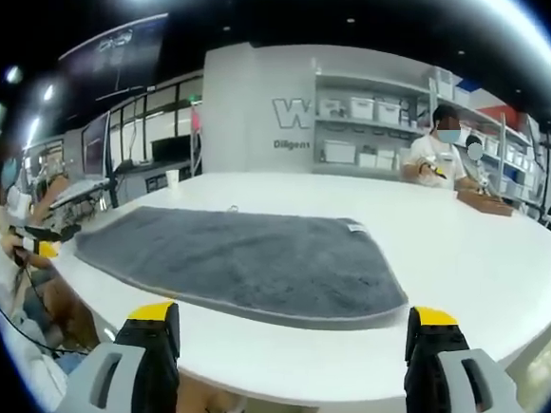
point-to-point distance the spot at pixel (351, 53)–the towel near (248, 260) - 3.40 m
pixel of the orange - orange not visible
